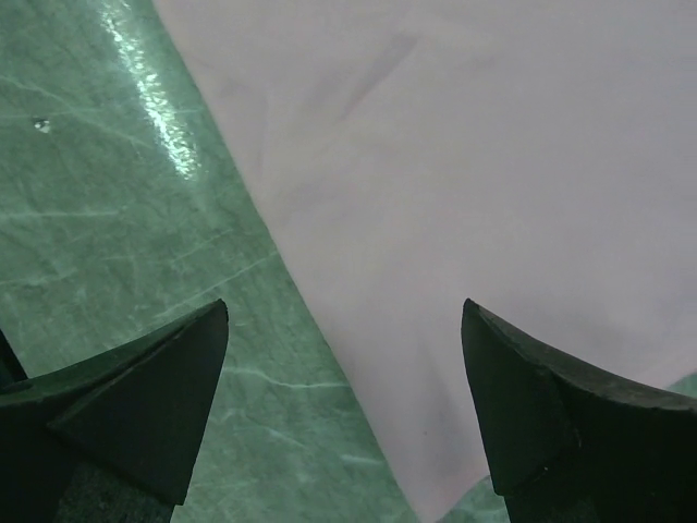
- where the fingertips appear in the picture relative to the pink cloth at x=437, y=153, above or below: Below.
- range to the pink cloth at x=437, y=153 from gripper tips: 12.2cm.
